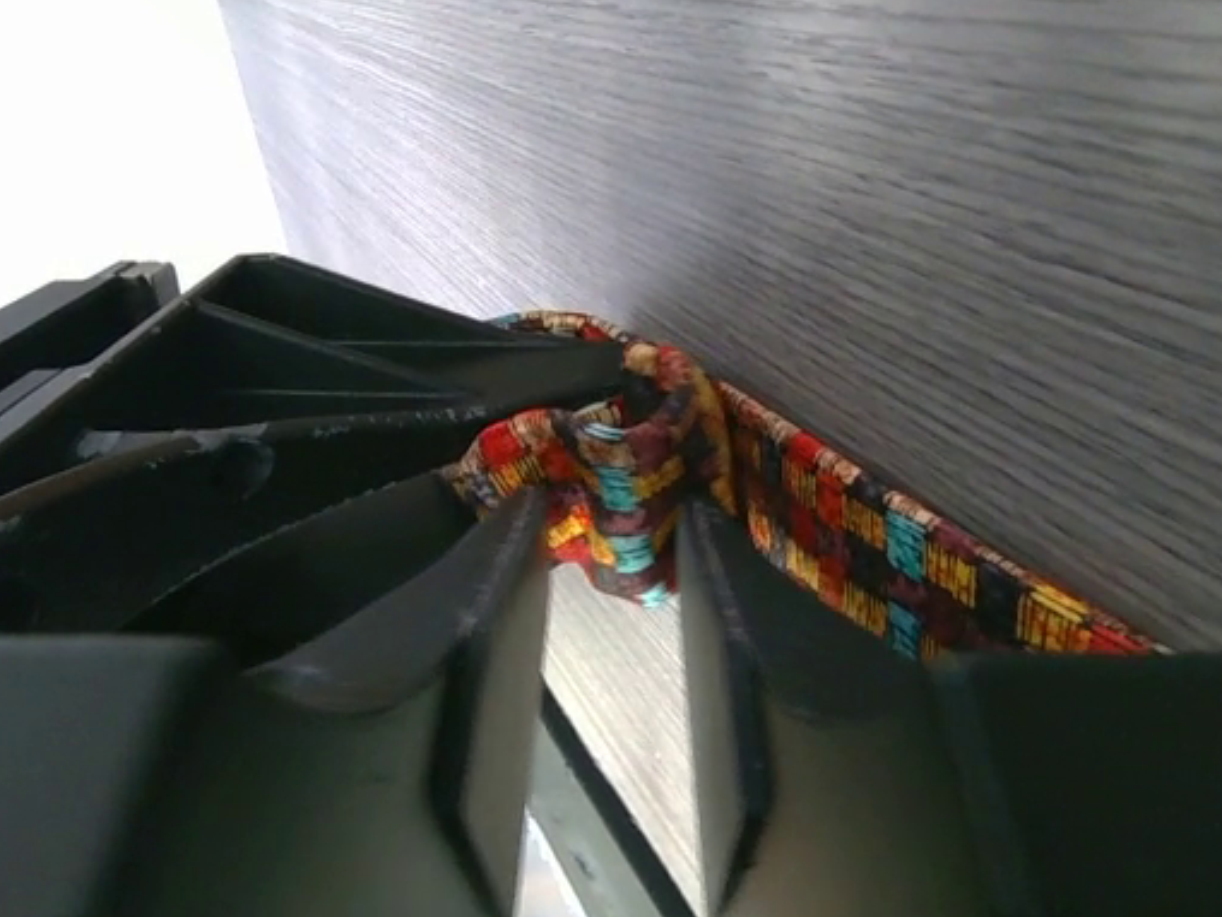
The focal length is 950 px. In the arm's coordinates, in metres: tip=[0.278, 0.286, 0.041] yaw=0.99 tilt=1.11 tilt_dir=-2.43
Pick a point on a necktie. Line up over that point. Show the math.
Necktie: at (888, 545)
Spot straight below the gripper: (736, 468)
Error right in the picture ≈ 0.034 m
Error up in the picture ≈ 0.013 m (measured in the arm's xy plane; from this camera angle, the point appears below the landing spot)
Picture right, in the arm's axes = (cos(yaw), sin(yaw)) = (cos(0.99), sin(0.99)) = (0.549, 0.836)
Picture up, in the arm's axes = (-sin(yaw), cos(yaw)) = (-0.836, 0.549)
Move = error right × picture right + error up × picture up = 0.034 × (0.549, 0.836) + 0.013 × (-0.836, 0.549) = (0.008, 0.036) m
Goal = tip + move = (0.278, 0.286) + (0.008, 0.036) = (0.286, 0.322) m
Distance to move = √(0.008² + 0.036²) = 0.037 m
Already lined up (within 0.02 m)? 0.037 ≥ 0.02, so no
